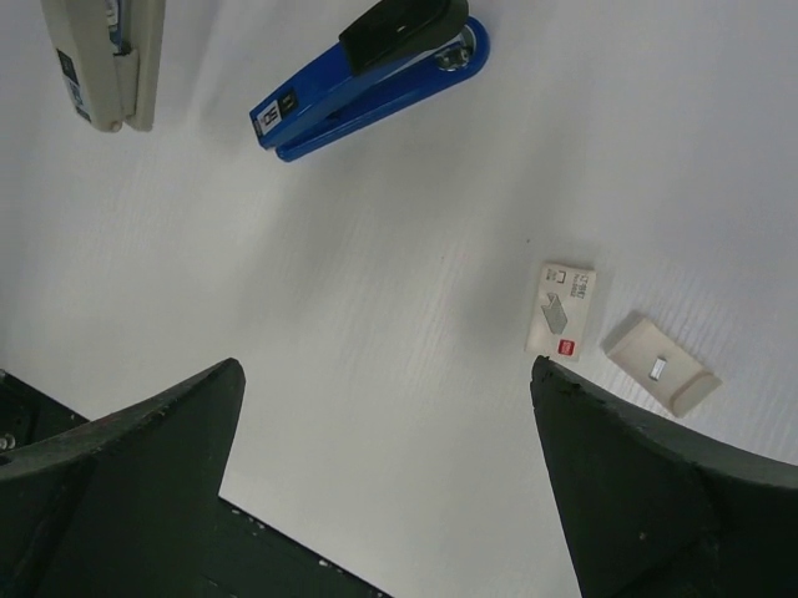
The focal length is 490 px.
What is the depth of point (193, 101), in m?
0.355
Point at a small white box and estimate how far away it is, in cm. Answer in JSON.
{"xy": [566, 287], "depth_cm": 27.6}
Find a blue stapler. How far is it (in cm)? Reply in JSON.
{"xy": [412, 49], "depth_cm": 25.0}
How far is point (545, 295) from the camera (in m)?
0.279
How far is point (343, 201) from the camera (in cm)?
32.7
